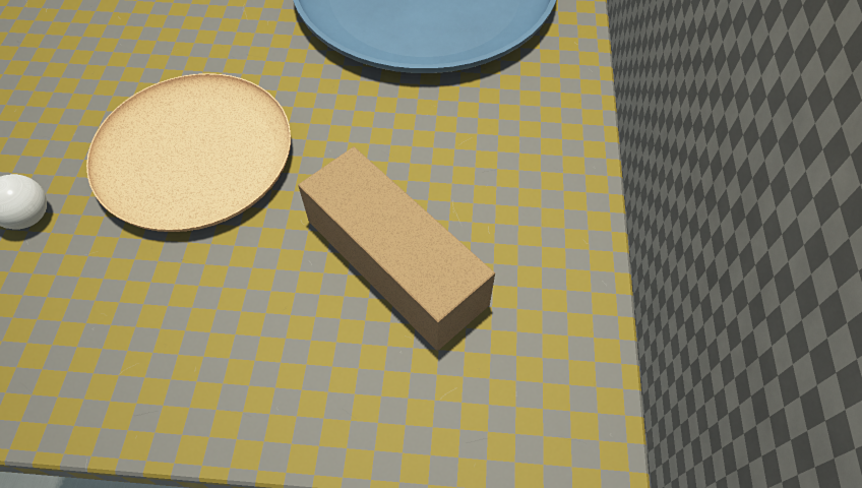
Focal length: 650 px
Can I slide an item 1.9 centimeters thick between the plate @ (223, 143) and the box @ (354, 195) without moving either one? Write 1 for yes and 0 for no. 1
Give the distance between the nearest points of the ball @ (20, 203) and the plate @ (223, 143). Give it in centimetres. 3.2
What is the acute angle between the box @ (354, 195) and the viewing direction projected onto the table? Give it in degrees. 43
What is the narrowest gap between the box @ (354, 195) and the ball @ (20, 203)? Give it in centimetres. 20.1
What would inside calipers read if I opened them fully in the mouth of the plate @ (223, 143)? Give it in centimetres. 16.1
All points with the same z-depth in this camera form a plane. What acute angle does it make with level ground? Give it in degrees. 31
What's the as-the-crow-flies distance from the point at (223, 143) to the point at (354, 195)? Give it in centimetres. 15.7
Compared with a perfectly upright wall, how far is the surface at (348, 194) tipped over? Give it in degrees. 90
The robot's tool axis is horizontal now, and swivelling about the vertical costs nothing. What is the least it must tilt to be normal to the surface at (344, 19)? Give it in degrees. 89
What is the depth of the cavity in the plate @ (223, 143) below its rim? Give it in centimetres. 1.4
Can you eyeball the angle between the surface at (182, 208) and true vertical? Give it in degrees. 90
